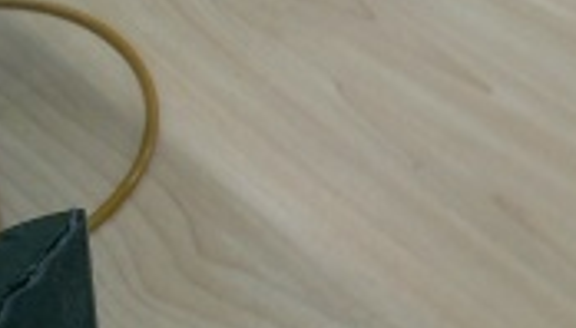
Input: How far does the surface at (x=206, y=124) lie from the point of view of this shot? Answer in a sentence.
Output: The camera sees the surface at (x=206, y=124) at a depth of 0.321 metres.
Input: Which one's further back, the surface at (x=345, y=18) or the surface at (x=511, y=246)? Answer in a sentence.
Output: Seen from the camera, of the surface at (x=345, y=18) and the surface at (x=511, y=246) the further one is the surface at (x=345, y=18).
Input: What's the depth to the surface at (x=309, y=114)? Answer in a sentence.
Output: From the viewpoint of this photo, the surface at (x=309, y=114) is 0.330 metres away.
